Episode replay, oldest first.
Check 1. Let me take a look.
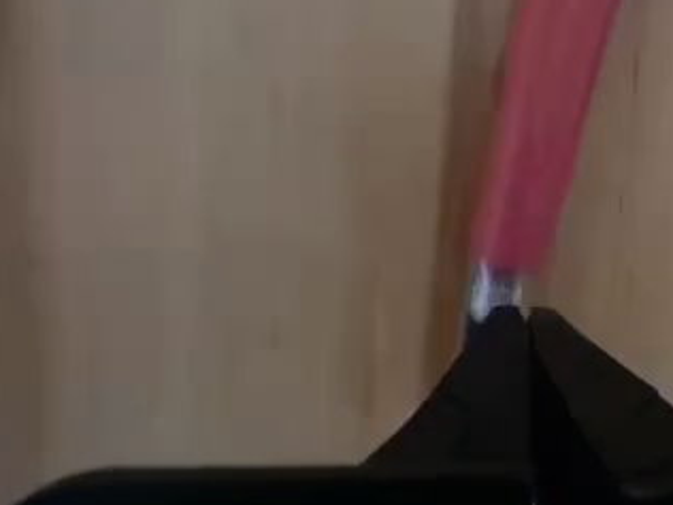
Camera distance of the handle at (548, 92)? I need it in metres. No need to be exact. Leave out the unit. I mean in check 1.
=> 0.11
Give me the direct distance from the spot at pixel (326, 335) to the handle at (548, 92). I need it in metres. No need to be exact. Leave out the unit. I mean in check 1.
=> 0.06
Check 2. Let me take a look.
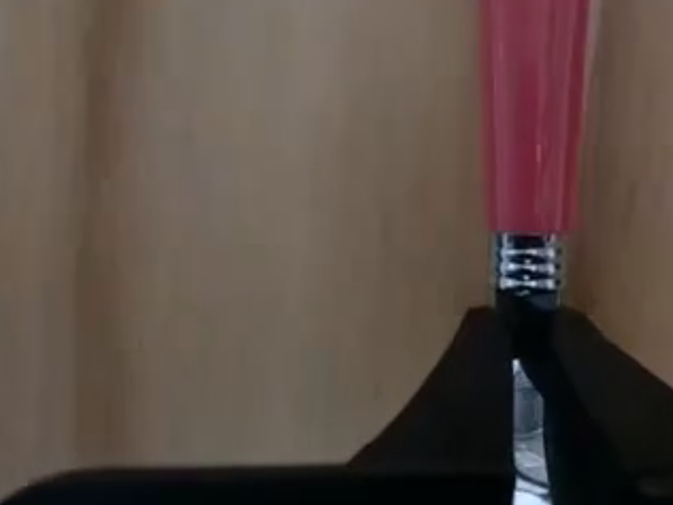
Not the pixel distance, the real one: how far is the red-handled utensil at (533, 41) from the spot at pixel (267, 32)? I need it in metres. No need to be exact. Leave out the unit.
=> 0.04
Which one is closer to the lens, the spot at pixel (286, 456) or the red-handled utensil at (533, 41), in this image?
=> red-handled utensil at (533, 41)
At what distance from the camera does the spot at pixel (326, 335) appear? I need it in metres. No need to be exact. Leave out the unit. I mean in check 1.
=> 0.13
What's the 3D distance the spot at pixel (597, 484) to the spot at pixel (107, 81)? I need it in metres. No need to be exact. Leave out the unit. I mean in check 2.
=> 0.09
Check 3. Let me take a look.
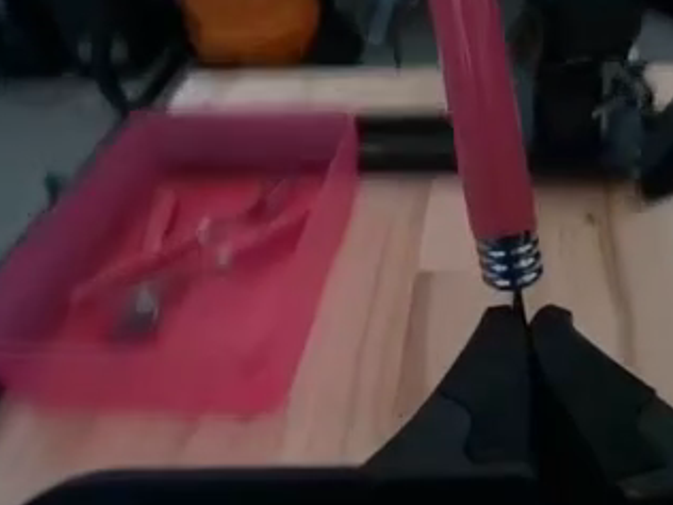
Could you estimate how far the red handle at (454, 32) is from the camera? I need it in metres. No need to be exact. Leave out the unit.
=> 0.09
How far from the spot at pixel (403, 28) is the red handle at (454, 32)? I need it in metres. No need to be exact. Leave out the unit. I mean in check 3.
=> 2.67
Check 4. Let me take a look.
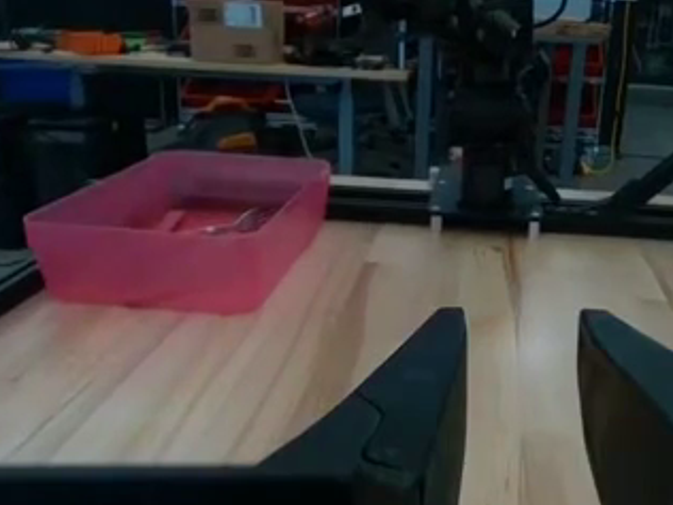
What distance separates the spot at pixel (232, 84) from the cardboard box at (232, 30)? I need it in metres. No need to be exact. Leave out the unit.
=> 0.78
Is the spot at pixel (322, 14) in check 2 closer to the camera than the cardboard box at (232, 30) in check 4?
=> yep
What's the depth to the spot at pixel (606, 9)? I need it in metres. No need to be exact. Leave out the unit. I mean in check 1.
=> 0.11
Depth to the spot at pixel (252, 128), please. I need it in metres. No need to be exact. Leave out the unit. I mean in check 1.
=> 0.12
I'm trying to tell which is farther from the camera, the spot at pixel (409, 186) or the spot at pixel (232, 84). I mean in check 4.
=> spot at pixel (232, 84)
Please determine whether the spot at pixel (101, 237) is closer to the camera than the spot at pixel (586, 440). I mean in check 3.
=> nope
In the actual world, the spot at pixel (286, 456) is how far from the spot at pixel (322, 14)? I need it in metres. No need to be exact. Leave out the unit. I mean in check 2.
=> 0.07
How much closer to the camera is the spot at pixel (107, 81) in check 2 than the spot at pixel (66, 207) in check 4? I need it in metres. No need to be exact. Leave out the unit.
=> 0.51
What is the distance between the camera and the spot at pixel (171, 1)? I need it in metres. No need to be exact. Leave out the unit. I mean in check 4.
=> 4.04
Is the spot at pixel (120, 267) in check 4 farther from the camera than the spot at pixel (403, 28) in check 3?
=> nope
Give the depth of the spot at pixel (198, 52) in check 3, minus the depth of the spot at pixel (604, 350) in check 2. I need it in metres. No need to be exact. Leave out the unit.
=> 2.47
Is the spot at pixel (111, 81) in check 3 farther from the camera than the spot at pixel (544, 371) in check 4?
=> yep
